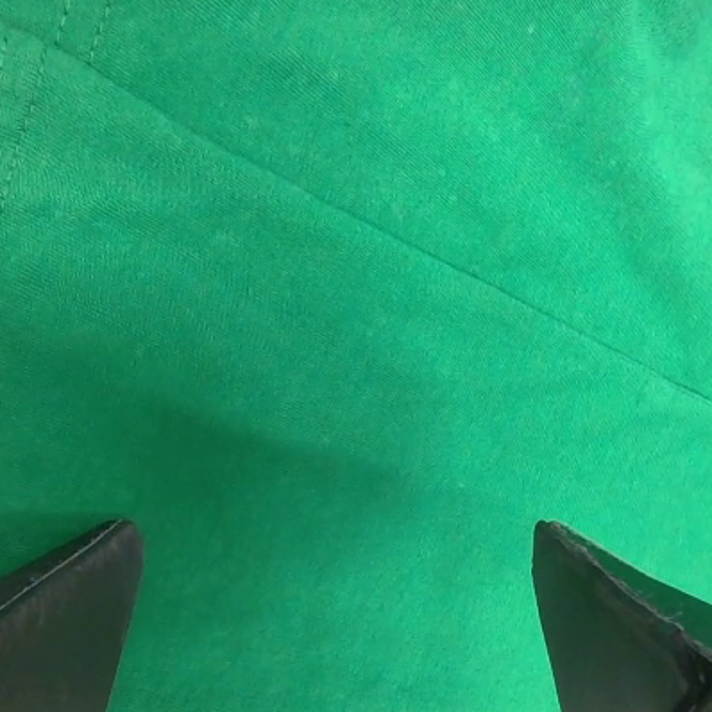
Operator: How far is the green cloth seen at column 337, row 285 in front of your fingers, counting only the gripper's forward direction? Use centimetres. Number only.
Robot: 4.6
Operator: L/R offset to the green cloth from the tips? Use centimetres.
Robot: right 0.1
